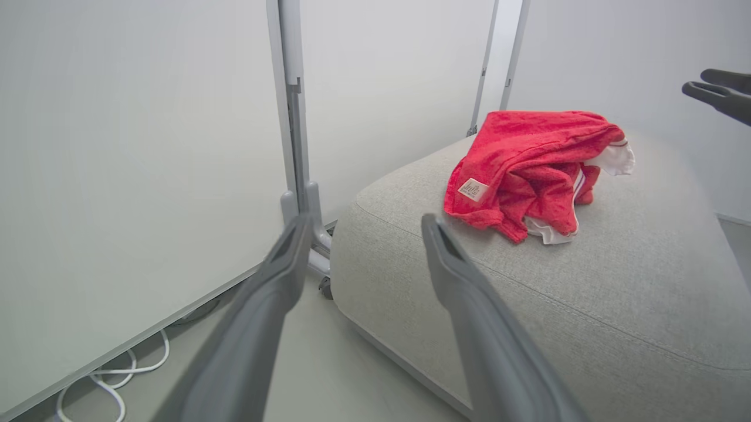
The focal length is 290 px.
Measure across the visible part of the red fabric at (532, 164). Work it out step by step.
True size ≈ 17.4 cm
Endpoints: (499, 231), (560, 112)
Size in pixels = √((560 − 499)² + (231 − 112)²) = 134 px
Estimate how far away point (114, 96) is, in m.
0.401
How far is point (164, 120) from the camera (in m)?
0.461
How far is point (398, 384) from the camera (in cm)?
54.2
